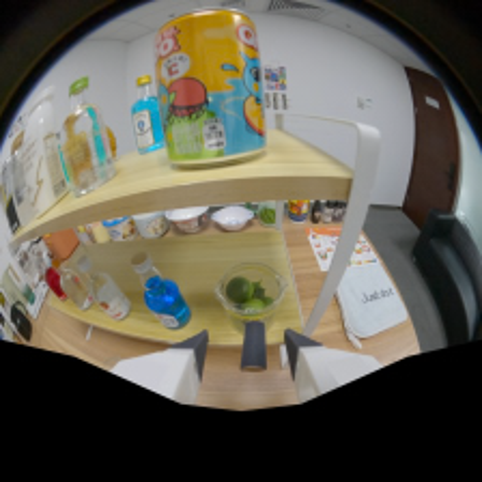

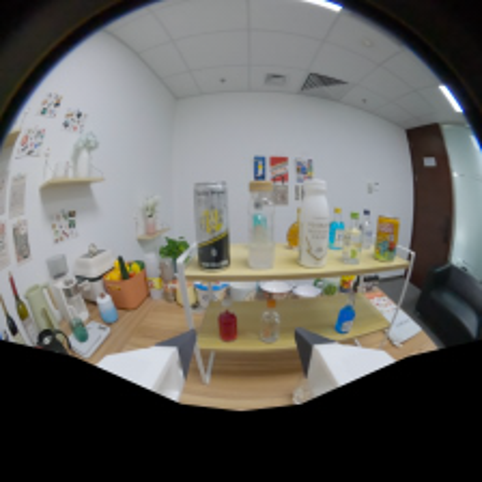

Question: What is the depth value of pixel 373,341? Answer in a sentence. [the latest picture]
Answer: Pixel 373,341 lies at roughly 0.451 m from the camera.

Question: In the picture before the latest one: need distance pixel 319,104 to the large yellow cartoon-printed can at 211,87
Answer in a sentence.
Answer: Measured point to point, pixel 319,104 and the large yellow cartoon-printed can at 211,87 are 1.982 m apart.

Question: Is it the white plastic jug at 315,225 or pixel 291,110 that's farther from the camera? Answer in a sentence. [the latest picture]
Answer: Of the white plastic jug at 315,225 and pixel 291,110, the one farther from the camera is pixel 291,110.

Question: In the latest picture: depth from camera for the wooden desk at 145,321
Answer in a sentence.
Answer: Seen from the camera, the wooden desk at 145,321 lies at a depth of 0.625 m.

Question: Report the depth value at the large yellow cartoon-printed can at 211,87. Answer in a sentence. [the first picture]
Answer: The range from the camera to the large yellow cartoon-printed can at 211,87 is 0.054 m.

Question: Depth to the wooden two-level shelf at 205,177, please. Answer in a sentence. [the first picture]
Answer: From where the picture was taken, the wooden two-level shelf at 205,177 is about 0.071 m away.

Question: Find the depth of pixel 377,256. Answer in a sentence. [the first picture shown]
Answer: The camera is separated from pixel 377,256 by 0.454 m.

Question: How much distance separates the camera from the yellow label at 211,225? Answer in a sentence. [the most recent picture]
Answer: Measured from the camera, the yellow label at 211,225 is 0.285 m away.

